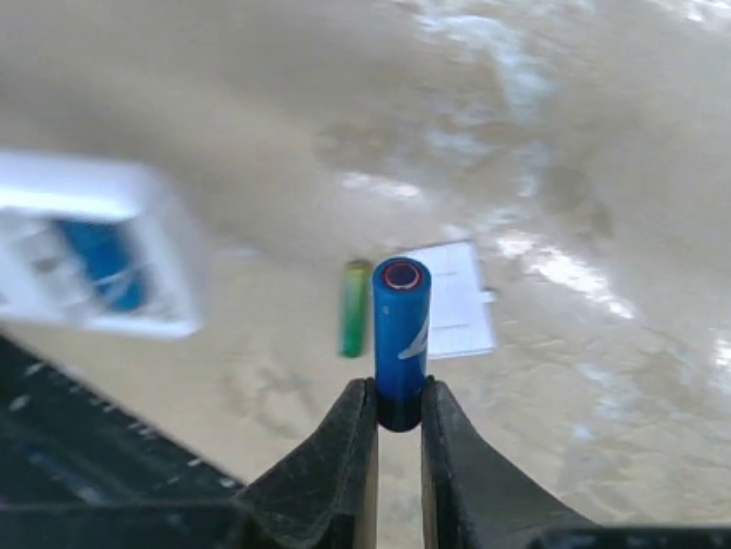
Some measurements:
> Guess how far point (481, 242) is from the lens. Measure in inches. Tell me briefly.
In camera coordinates, point (481, 242) has a depth of 10.7in.
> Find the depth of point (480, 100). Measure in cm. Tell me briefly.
The distance between the lens and point (480, 100) is 25.9cm.
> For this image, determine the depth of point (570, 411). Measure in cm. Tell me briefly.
The camera is separated from point (570, 411) by 27.6cm.
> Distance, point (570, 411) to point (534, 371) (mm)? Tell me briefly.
As the crow flies, point (570, 411) to point (534, 371) is 23mm.
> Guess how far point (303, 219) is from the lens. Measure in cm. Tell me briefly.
From where the picture was taken, point (303, 219) is about 30.1cm away.
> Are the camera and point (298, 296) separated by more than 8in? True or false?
true
